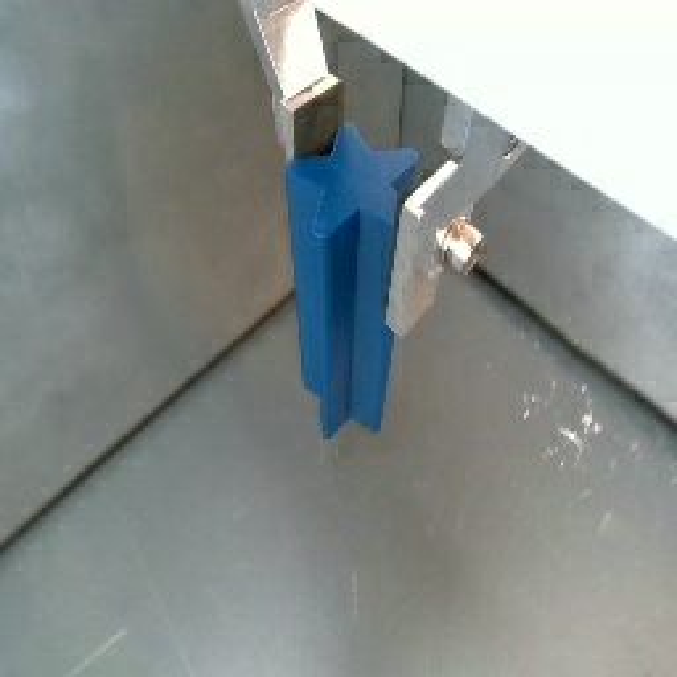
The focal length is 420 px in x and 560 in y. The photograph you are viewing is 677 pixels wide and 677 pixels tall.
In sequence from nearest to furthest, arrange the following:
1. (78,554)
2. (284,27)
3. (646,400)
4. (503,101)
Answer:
(503,101) → (284,27) → (78,554) → (646,400)

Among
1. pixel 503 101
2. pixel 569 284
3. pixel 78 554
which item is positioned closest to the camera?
pixel 503 101

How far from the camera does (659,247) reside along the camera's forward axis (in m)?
0.23

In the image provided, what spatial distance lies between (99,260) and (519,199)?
26.4 cm

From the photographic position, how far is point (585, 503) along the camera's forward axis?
0.22 metres

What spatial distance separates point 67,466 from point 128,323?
67 millimetres

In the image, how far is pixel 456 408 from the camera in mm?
249

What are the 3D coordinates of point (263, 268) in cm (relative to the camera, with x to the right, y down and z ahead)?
(-4.5, -3.7, 27.7)

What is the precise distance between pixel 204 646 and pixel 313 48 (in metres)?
0.20

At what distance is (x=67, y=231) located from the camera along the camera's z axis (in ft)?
0.73

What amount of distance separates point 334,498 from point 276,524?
0.107 ft

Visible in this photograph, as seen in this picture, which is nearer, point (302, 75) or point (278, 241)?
point (302, 75)

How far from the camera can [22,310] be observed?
0.21 metres

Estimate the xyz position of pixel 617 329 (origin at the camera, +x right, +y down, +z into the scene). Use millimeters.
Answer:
(171, -5, 244)

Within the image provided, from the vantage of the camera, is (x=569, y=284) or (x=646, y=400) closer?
(x=646, y=400)

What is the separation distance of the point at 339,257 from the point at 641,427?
21.6 centimetres

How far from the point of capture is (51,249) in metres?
0.22

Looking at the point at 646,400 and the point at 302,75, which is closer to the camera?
the point at 302,75

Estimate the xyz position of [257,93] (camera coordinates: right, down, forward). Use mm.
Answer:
(-48, -122, 270)

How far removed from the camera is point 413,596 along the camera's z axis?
0.658 ft

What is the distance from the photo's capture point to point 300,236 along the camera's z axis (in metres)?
0.14

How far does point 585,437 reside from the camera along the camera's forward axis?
0.24 metres

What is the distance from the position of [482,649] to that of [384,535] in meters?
0.06
